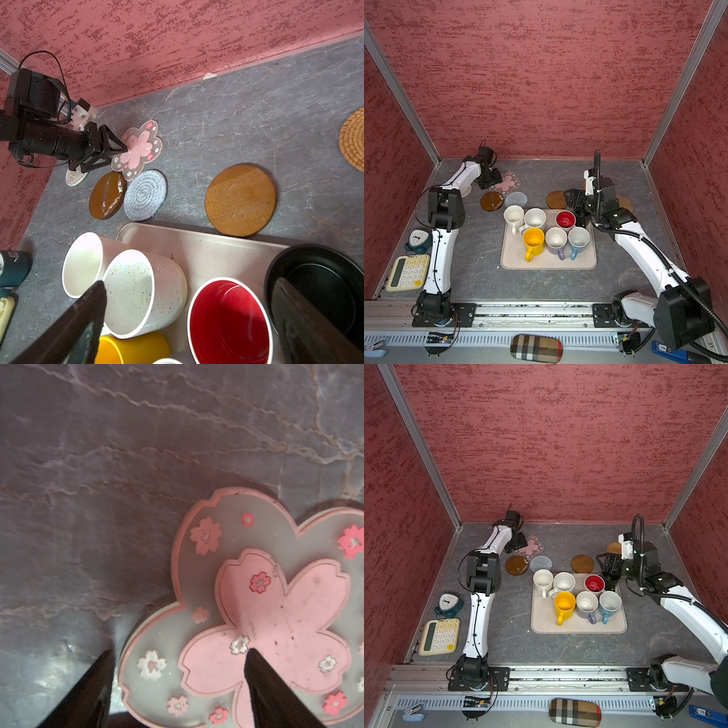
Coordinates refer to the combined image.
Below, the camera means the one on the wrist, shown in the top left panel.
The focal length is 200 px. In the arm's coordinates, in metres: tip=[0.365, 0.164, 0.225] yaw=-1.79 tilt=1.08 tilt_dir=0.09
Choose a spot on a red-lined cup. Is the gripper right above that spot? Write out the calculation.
Red-lined cup: pixel (226, 321)
Spot straight below the gripper: (254, 301)
Offset right in the image ≈ -0.056 m
Offset up in the image ≈ -0.019 m
Image right, in the arm's axes = (cos(yaw), sin(yaw)) = (cos(-1.79), sin(-1.79)) = (-0.217, -0.976)
Image up, in the arm's axes = (-sin(yaw), cos(yaw)) = (0.976, -0.217)
Move = offset right × image right + offset up × image up = -0.056 × (-0.217, -0.976) + (-0.019) × (0.976, -0.217) = (-0.006, 0.059) m
Goal = tip + move = (0.365, 0.164) + (-0.006, 0.059) = (0.359, 0.223) m
Length of the move = √((-0.006)² + 0.059²) = 0.059 m
Lined up (within 0.02 m)? 0.059 ≥ 0.02, so no
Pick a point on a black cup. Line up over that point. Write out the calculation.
Black cup: pixel (340, 284)
Spot straight below the gripper: (254, 301)
Offset right in the image ≈ 0.077 m
Offset up in the image ≈ 0.016 m
Image right, in the arm's axes = (cos(yaw), sin(yaw)) = (cos(-1.79), sin(-1.79)) = (-0.217, -0.976)
Image up, in the arm's axes = (-sin(yaw), cos(yaw)) = (0.976, -0.217)
Move = offset right × image right + offset up × image up = 0.077 × (-0.217, -0.976) + 0.016 × (0.976, -0.217) = (-0.001, -0.079) m
Goal = tip + move = (0.365, 0.164) + (-0.001, -0.079) = (0.364, 0.085) m
Length of the move = √((-0.001)² + (-0.079)²) = 0.079 m
Already lined up (within 0.02 m)? 0.079 ≥ 0.02, so no
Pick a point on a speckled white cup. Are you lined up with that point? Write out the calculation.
Speckled white cup: pixel (132, 290)
Spot straight below the gripper: (254, 301)
Offset right in the image ≈ -0.193 m
Offset up in the image ≈ 0.015 m
Image right, in the arm's axes = (cos(yaw), sin(yaw)) = (cos(-1.79), sin(-1.79)) = (-0.217, -0.976)
Image up, in the arm's axes = (-sin(yaw), cos(yaw)) = (0.976, -0.217)
Move = offset right × image right + offset up × image up = -0.193 × (-0.217, -0.976) + 0.015 × (0.976, -0.217) = (0.057, 0.185) m
Goal = tip + move = (0.365, 0.164) + (0.057, 0.185) = (0.422, 0.349) m
Length of the move = √(0.057² + 0.185²) = 0.194 m
Lined up (within 0.02 m)? 0.194 ≥ 0.02, so no
